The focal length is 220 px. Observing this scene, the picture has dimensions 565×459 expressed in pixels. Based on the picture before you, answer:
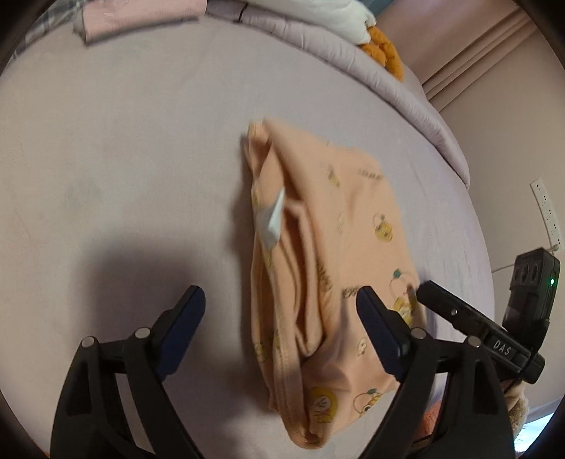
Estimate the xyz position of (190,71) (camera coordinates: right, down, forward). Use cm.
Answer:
(-11.3, -19.4, 19.3)

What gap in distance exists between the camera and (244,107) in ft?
0.668

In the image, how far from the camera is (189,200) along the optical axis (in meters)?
0.141

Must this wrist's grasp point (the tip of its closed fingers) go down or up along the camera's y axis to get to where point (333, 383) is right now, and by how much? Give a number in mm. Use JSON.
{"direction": "down", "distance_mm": 48}

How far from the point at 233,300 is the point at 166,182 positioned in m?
0.095

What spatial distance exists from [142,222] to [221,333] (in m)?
0.086

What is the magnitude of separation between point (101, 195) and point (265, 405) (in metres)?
0.179

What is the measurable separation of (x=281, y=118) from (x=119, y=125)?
0.565 ft

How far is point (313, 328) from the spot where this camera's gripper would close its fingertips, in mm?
34

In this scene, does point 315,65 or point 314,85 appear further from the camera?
point 315,65

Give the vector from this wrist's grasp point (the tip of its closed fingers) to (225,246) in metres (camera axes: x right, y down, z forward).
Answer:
(-0.038, -0.024, 0.010)

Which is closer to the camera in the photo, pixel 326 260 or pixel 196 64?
pixel 326 260

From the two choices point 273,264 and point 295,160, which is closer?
point 273,264

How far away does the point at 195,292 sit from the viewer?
0.315 ft

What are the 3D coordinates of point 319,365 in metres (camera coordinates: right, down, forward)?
(0.020, 0.074, 0.102)

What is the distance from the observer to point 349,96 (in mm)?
377

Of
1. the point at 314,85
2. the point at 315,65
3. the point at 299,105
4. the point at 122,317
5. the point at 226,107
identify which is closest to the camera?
the point at 122,317

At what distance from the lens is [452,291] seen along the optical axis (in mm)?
287

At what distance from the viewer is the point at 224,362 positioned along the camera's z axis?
110 millimetres

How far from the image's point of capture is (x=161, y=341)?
0.062 m

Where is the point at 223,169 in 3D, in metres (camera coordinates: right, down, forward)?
(-0.048, -0.049, 0.163)

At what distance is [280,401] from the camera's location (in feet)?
0.288

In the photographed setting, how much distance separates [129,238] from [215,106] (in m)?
0.152

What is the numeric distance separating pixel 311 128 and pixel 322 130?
1.8cm

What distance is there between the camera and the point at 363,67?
0.423 meters

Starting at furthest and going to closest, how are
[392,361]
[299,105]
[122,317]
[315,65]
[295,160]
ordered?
[315,65], [299,105], [295,160], [122,317], [392,361]

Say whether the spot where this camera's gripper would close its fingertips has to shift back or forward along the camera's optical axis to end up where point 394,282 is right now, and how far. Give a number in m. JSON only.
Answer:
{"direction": "forward", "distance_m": 0.028}
